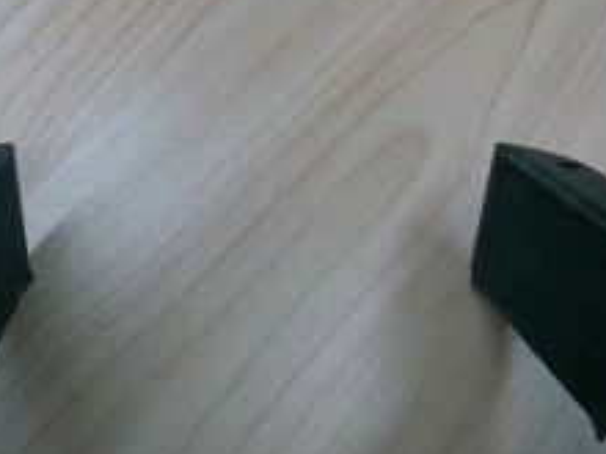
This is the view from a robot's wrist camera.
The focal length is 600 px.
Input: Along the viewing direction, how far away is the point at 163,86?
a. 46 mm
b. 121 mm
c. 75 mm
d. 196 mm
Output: b
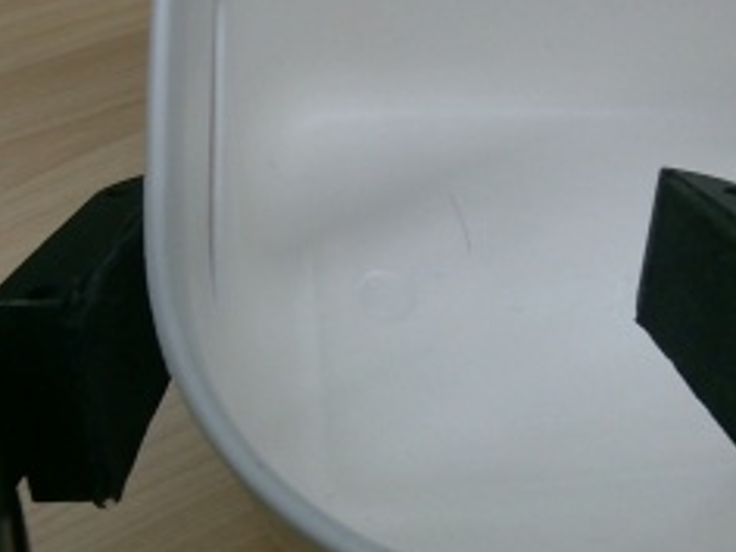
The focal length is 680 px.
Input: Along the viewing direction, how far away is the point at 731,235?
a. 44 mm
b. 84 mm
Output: b
